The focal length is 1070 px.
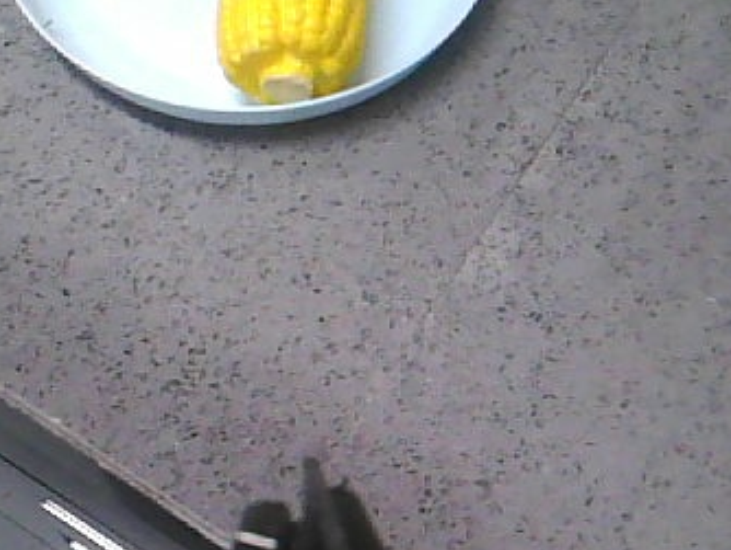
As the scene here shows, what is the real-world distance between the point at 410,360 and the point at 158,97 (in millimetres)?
122

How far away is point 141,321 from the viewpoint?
339 mm

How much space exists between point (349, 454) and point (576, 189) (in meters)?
0.125

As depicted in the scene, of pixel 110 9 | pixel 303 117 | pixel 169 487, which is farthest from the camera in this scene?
pixel 110 9

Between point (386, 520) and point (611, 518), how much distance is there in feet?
0.214

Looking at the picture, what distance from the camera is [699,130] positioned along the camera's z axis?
0.391 metres

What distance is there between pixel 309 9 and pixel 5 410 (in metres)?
0.161

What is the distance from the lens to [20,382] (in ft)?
1.069

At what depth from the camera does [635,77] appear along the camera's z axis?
401mm

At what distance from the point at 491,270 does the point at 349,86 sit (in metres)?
0.085

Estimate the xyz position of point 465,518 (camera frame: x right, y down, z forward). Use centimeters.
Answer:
(2.9, 7.1, 31.6)

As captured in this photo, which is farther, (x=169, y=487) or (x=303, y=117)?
(x=303, y=117)

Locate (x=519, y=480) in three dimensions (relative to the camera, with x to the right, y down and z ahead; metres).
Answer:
(0.045, 0.061, 0.322)

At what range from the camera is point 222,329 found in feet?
1.114

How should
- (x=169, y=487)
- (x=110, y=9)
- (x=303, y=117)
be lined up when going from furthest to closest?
1. (x=110, y=9)
2. (x=303, y=117)
3. (x=169, y=487)

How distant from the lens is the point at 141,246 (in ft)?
1.155

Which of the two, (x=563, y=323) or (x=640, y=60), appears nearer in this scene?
(x=563, y=323)

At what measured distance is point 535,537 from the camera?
314mm

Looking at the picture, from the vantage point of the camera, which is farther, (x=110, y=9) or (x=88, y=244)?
(x=110, y=9)

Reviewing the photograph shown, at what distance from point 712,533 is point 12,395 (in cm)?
21.1

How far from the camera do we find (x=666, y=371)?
34.3 cm

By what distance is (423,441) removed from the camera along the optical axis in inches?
12.83

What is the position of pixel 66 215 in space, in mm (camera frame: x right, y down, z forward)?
(-100, -20, 356)
